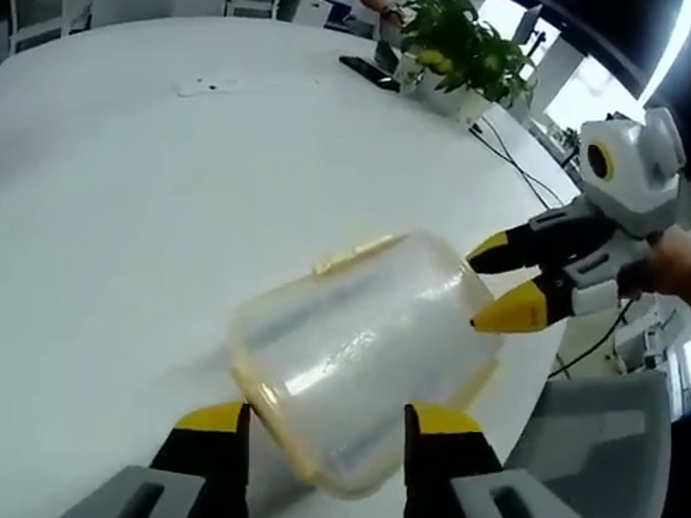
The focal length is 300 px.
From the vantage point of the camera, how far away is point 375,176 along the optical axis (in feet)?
1.197

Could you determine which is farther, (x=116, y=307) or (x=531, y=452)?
(x=531, y=452)

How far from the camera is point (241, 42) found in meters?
0.520

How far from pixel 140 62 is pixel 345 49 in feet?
2.085

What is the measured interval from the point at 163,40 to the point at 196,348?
0.669 metres

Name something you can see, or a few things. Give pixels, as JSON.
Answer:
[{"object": "large white table", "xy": [66, 201]}]

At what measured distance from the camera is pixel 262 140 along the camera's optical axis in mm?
320

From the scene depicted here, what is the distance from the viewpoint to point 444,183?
0.439 meters

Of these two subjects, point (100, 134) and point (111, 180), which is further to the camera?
point (100, 134)

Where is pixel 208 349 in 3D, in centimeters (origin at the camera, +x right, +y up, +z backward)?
(-8.9, -5.9, -17.4)

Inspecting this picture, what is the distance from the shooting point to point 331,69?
577mm

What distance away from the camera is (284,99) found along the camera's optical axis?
40.3 cm

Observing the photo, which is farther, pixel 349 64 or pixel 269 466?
pixel 349 64

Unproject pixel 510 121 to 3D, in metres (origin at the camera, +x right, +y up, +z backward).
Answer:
(0.892, 0.738, -1.303)

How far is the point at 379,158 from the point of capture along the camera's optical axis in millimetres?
398

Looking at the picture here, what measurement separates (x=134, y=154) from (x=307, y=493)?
0.332 m

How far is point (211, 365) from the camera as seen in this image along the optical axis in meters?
0.169

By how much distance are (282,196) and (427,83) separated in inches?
23.77
